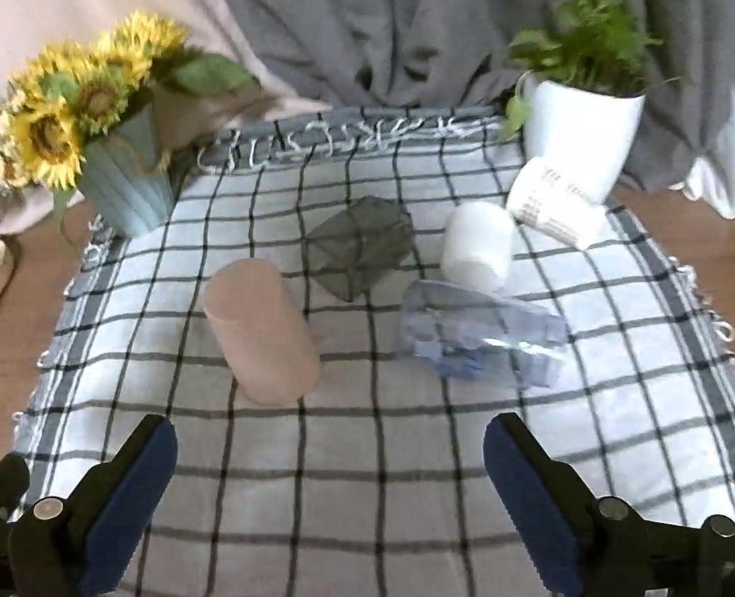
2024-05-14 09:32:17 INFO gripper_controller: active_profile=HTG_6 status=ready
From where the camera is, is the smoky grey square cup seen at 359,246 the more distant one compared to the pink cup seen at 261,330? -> Yes.
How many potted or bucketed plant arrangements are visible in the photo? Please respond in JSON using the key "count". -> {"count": 2}
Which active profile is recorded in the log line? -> HTG_6
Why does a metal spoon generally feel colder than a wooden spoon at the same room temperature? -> Metal conducts heat away from the skin more quickly than wood does.
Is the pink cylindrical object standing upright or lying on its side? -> Lying on its side
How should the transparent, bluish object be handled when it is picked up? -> It should be grasped gently but securely around its sides, as its smooth surface may be slippery.
